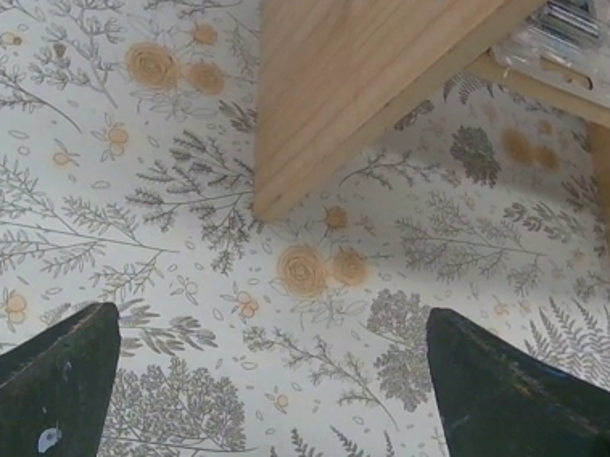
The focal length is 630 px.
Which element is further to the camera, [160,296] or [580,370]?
[580,370]

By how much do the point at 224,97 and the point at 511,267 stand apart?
287 mm

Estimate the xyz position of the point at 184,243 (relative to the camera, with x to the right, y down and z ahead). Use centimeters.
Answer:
(-8.0, 1.0, 41.5)

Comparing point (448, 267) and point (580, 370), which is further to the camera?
point (580, 370)

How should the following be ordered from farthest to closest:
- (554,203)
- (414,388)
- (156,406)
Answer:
(554,203) > (414,388) > (156,406)

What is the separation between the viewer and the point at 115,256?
1.278ft

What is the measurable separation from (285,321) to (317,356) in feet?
0.11

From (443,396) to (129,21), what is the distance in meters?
0.40

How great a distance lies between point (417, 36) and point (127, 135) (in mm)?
211

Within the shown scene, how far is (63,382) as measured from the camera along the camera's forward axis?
110mm

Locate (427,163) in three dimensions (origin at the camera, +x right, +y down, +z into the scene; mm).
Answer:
(105, -56, 553)

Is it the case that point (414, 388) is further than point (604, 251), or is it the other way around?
point (604, 251)

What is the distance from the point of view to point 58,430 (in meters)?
0.11

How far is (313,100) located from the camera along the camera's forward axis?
39.8cm

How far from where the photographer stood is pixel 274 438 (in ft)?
1.31

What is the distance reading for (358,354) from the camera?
1.479ft

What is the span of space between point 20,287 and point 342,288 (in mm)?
220

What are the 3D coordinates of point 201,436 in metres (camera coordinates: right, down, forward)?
(-0.062, 0.126, 0.376)

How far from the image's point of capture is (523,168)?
2.015ft

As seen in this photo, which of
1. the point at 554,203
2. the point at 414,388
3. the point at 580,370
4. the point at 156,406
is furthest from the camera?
the point at 554,203

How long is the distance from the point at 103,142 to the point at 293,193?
130 mm

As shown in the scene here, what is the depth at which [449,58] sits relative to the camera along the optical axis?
283 mm

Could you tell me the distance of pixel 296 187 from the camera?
401 mm
